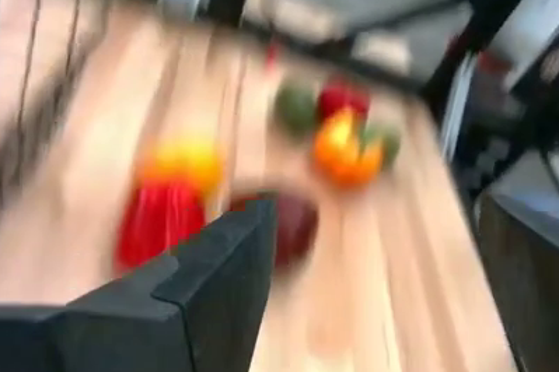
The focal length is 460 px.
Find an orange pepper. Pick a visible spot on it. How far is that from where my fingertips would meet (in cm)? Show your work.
Where the fingertips would meet: pixel (381, 210), depth ~ 11.0 cm
Orange pepper: pixel (349, 155), depth ~ 50.2 cm
Ahead = object depth - fingertip depth = 50.2 - 11.0 = 39.2 cm
Right of the fingertips ~ 0.2 cm
Down from the fingertips ~ 0.8 cm
Total distance = sqrt(ahead**2 + right**2 + down**2) = sqrt(39.2**2 + 0.2**2 + 0.8**2) = 39.2 cm
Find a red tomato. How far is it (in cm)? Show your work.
Pixel: (164, 211)
Edges: (119, 237), (197, 193)
Size in the image = sqrt((197 - 119)**2 + (237 - 193)**2) = 90 px
Actual size ~ 6.3 cm
Depth = focal length * actual size / size in the image = 460 * 6.3 / 90 = 32.2 cm
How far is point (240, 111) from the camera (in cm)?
54.0
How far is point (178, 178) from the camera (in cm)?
35.2
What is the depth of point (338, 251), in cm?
45.6
